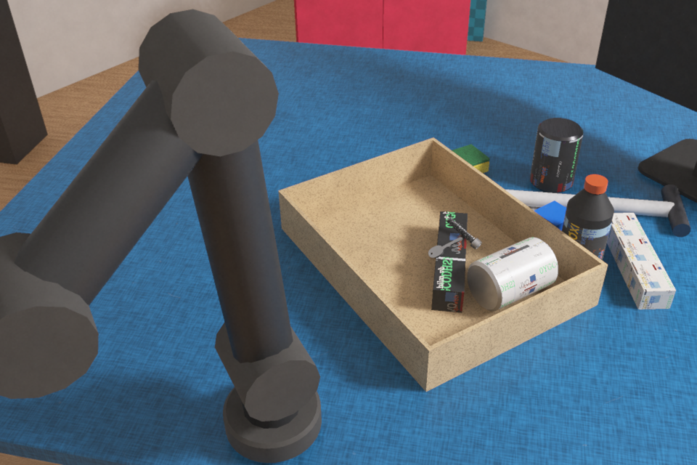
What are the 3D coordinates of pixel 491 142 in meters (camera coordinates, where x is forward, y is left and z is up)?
(1.420, -0.271, 0.170)

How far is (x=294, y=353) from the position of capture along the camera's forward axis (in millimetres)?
801

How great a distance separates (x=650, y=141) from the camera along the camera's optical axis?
4.645 ft

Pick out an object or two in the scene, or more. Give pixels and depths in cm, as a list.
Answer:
- can (556, 155): 123.6 cm

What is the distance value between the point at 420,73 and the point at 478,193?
0.53 metres

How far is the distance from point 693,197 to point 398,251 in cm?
51.8

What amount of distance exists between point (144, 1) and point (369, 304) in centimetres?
312.5

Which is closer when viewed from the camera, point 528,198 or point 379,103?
point 528,198

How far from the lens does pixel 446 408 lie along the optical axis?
3.037ft

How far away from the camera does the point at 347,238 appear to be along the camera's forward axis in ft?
3.91

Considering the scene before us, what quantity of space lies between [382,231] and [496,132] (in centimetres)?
38.8

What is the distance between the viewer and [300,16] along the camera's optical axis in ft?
8.56

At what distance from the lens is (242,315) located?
74.9cm

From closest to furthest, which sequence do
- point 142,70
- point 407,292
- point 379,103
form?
1. point 142,70
2. point 407,292
3. point 379,103

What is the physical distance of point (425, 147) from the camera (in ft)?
4.22

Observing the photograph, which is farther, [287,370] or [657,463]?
[657,463]

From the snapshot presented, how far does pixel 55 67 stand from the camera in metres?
3.47

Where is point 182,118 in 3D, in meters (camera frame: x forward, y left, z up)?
(0.574, 0.127, 0.088)
